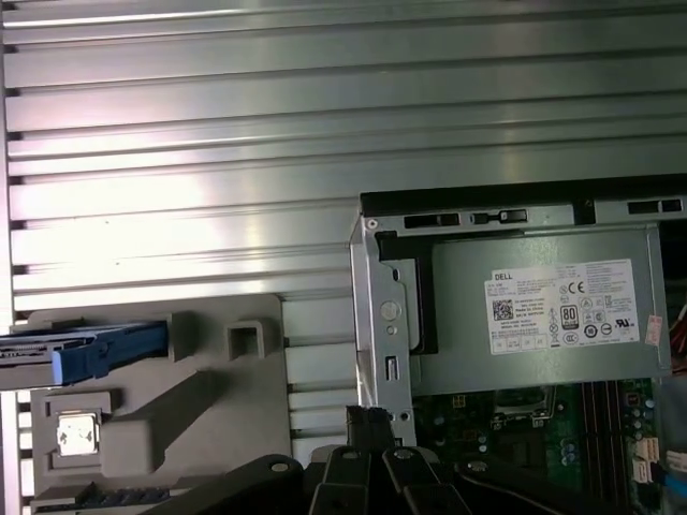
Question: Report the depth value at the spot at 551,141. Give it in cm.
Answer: That's 38.3 cm.

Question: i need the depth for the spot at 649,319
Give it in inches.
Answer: Depth: 8.5 in.

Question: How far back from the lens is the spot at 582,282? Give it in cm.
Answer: Roughly 21.6 cm.

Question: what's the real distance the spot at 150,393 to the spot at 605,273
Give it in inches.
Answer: My estimate is 13.8 in.

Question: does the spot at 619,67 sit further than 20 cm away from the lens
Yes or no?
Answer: Yes

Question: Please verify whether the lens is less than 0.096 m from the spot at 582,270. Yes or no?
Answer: No

